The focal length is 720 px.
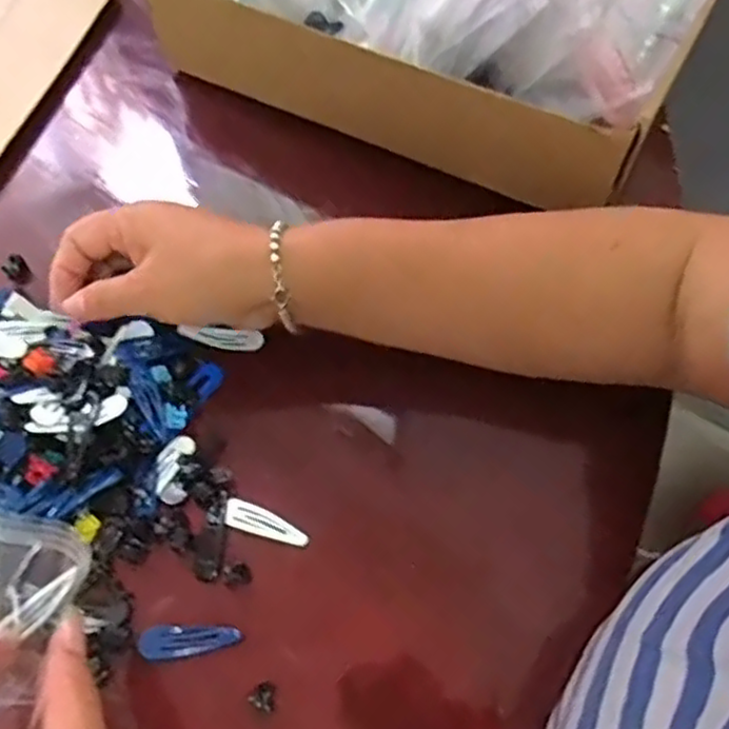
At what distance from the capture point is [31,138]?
1.620 ft

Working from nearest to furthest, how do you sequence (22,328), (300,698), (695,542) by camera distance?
(695,542) < (300,698) < (22,328)

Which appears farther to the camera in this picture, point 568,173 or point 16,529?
point 568,173

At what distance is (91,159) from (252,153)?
21.2cm

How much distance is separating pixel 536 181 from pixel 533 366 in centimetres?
11.7

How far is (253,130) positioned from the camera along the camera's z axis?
52.3cm

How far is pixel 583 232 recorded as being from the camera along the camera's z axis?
0.337 meters

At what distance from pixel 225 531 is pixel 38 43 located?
15.64 inches

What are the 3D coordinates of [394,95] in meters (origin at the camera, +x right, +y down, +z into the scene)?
(0.018, -0.157, 0.418)

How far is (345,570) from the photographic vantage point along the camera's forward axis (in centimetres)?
35.8

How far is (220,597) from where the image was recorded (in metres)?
0.350

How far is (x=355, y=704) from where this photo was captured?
336 millimetres

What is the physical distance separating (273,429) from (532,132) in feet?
0.706

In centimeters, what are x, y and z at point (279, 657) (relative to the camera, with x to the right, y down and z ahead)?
(-4.0, 13.9, 34.0)

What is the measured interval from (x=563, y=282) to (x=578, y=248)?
18 mm

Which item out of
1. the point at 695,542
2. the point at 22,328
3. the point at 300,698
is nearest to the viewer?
the point at 695,542

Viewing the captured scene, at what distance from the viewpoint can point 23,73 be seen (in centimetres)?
52.3

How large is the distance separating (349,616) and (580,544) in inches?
4.89

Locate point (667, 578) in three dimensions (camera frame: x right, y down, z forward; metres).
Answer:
(0.112, 0.079, 0.265)

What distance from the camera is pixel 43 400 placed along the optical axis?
360mm

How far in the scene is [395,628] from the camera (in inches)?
13.70

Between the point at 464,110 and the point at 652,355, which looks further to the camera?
the point at 464,110

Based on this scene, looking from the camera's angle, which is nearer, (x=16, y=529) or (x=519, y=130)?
(x=16, y=529)
